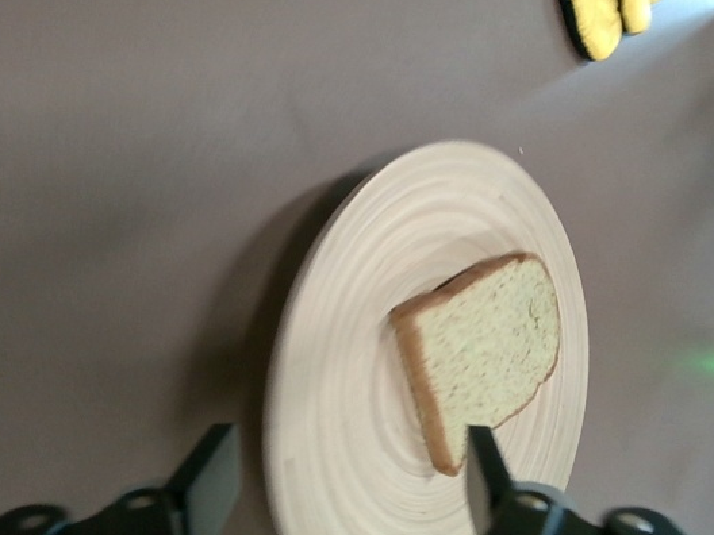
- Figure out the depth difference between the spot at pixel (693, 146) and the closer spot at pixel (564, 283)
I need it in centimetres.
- 32.7 cm
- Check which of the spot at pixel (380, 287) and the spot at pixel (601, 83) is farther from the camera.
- the spot at pixel (601, 83)
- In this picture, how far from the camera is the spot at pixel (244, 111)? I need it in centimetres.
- 26.7 cm
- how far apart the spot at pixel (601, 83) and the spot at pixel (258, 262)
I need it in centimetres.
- 45.0 cm
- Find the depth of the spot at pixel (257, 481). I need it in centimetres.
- 27.4 cm
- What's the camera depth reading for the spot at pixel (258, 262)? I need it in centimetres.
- 27.4 cm
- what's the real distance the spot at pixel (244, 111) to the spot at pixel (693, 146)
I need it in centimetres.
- 73.9 cm
